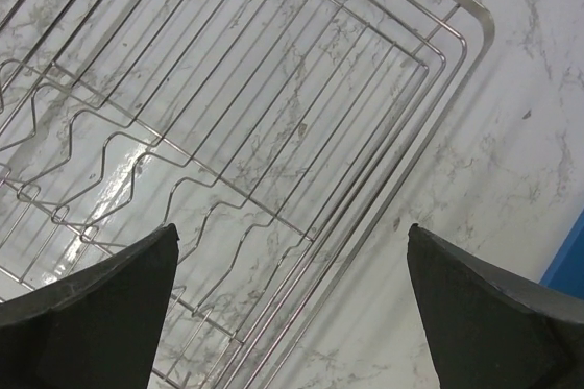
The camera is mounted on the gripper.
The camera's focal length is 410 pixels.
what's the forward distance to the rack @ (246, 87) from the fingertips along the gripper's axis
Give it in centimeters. approximately 24.0 cm
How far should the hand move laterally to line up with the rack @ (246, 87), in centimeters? left by 4.4 cm
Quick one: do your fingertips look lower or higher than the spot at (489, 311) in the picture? higher
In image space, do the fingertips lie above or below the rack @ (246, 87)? below
